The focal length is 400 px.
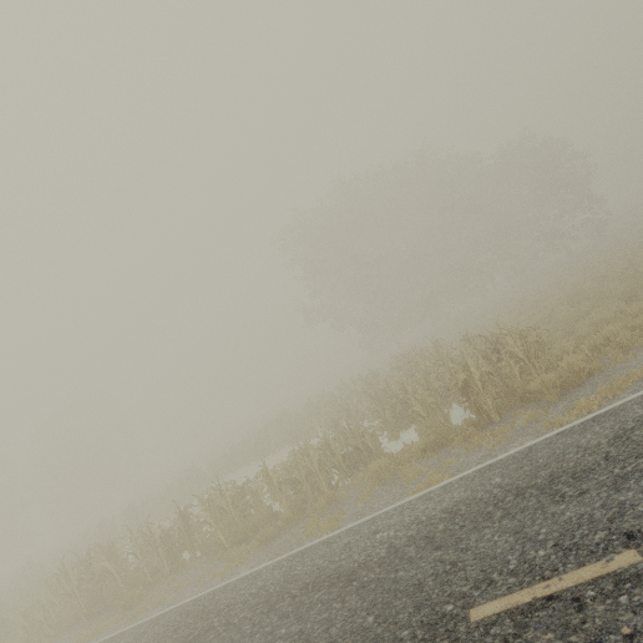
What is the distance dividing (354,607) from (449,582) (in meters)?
1.44

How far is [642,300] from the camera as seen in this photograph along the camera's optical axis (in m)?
11.4

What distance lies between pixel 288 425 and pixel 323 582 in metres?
18.4

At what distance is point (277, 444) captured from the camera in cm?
2602

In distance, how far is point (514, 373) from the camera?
31.7ft

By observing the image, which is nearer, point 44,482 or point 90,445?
point 44,482

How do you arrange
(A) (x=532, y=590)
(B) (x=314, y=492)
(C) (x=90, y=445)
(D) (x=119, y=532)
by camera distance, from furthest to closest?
(C) (x=90, y=445) > (D) (x=119, y=532) > (B) (x=314, y=492) > (A) (x=532, y=590)

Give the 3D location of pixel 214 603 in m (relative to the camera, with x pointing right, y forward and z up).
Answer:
(-2.16, 8.00, -5.76)

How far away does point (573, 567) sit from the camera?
12.7ft

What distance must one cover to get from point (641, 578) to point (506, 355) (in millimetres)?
6765

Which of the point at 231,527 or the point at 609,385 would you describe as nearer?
the point at 609,385

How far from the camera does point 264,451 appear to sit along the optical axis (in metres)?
26.1

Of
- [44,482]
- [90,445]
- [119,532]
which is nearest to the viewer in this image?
[119,532]

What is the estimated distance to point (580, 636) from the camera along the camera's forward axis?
126 inches

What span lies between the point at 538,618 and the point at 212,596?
733cm

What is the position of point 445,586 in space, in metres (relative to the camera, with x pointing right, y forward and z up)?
(1.51, 4.66, -3.22)

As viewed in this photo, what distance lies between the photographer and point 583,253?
31.0 meters

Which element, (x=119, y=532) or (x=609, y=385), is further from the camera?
(x=119, y=532)

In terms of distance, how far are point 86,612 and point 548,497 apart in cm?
1447

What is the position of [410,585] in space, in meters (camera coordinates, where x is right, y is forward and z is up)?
(1.18, 5.05, -3.46)
